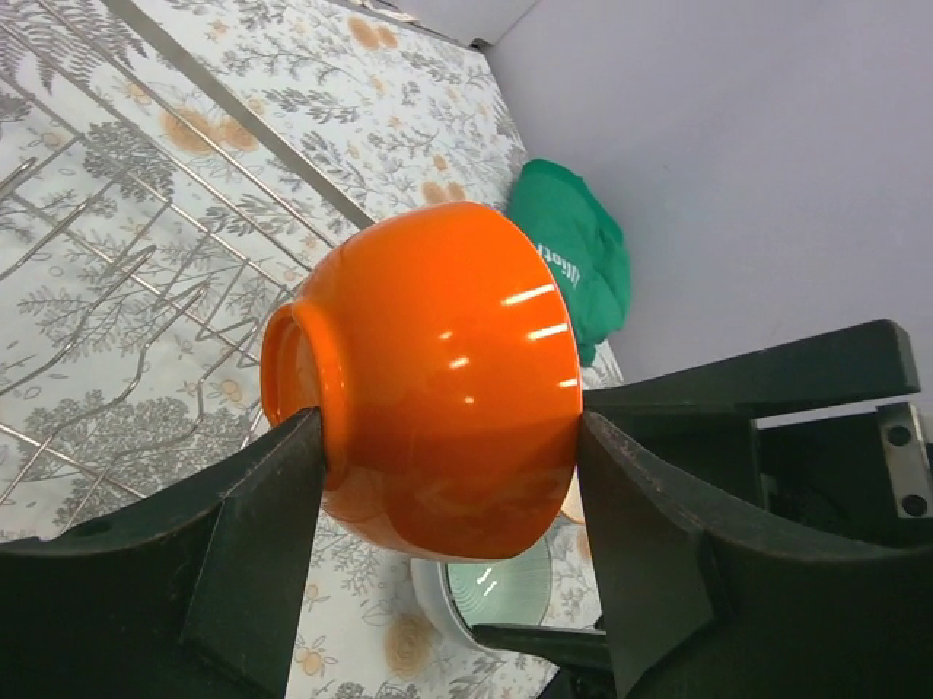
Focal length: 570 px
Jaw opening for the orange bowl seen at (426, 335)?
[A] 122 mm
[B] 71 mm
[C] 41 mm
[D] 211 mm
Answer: B
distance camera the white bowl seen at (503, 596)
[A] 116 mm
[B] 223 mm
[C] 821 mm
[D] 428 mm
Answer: D
